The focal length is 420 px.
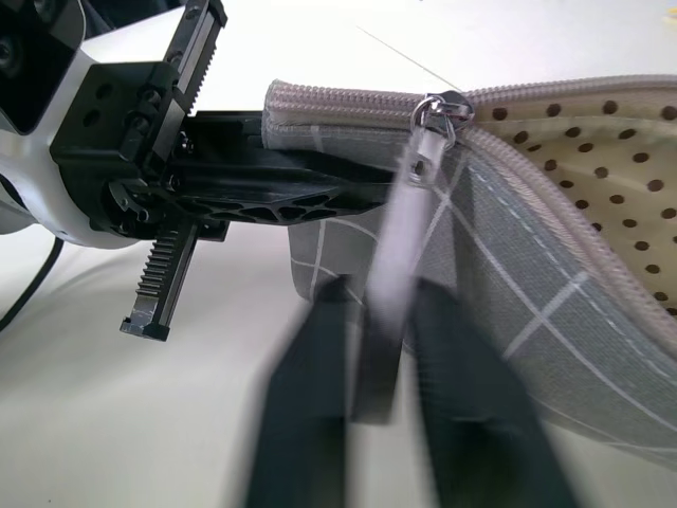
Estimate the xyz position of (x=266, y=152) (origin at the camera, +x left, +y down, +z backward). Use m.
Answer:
(0.019, -0.029, -0.119)

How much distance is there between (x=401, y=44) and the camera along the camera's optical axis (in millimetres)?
377

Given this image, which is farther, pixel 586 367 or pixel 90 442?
pixel 90 442

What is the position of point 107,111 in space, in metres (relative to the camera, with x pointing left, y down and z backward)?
(0.065, -0.041, -0.120)

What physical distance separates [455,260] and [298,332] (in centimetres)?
5.7

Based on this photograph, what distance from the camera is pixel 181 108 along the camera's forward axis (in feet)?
0.42

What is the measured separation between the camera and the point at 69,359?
0.24 m

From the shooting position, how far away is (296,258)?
6.68 inches

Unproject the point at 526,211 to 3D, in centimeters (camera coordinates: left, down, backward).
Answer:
(-4.2, -0.9, -8.9)

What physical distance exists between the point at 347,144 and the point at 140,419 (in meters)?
0.19

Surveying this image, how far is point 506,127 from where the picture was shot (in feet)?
0.34

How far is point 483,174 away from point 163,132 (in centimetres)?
9.0

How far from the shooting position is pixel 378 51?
380 mm

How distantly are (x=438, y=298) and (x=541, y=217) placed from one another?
2.9 centimetres

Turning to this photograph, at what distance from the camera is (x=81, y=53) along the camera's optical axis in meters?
0.13

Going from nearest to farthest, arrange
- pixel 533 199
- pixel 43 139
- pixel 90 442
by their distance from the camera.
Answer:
pixel 533 199
pixel 43 139
pixel 90 442

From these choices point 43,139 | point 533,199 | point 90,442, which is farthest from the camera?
point 90,442

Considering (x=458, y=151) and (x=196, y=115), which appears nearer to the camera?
(x=458, y=151)

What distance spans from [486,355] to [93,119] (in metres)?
0.12

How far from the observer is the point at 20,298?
0.26m

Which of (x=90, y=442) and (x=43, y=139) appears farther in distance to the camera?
(x=90, y=442)

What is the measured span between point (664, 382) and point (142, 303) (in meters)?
0.14

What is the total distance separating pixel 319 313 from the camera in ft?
0.25
